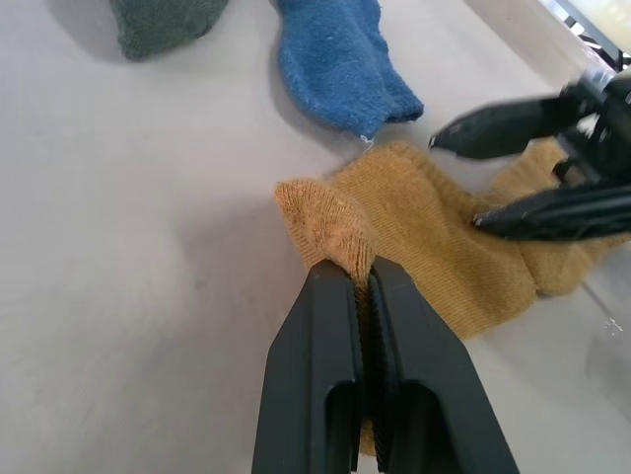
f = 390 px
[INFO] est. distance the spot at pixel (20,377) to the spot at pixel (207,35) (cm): 14.5
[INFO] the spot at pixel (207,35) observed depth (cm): 16.6
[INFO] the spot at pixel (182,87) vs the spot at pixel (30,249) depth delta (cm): 5.0
